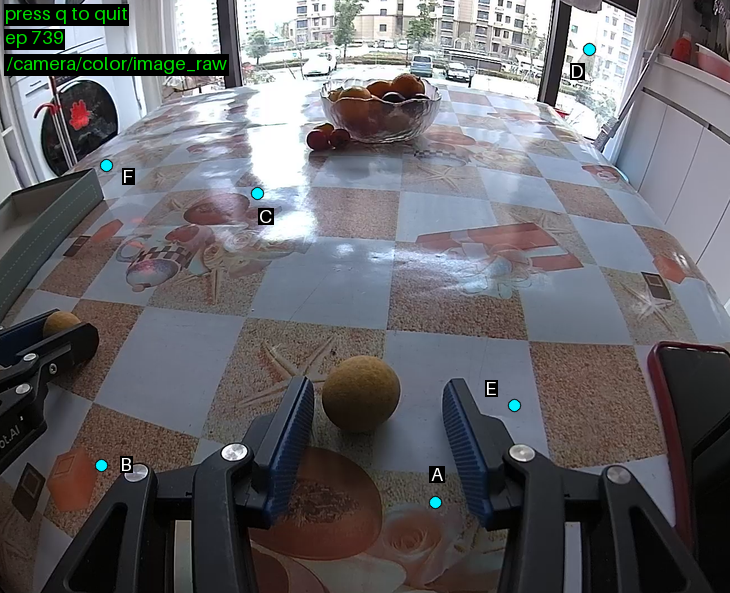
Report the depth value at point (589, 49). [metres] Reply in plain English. Seen from the camera, point (589, 49) lies at a depth of 1.264 m.
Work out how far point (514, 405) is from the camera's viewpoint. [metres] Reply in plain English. The camera is separated from point (514, 405) by 0.123 m.
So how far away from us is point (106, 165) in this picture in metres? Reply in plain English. Point (106, 165) has a depth from the camera of 0.338 m.
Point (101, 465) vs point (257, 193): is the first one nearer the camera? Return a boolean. True
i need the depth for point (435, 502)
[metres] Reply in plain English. Seen from the camera, point (435, 502) lies at a depth of 0.098 m.
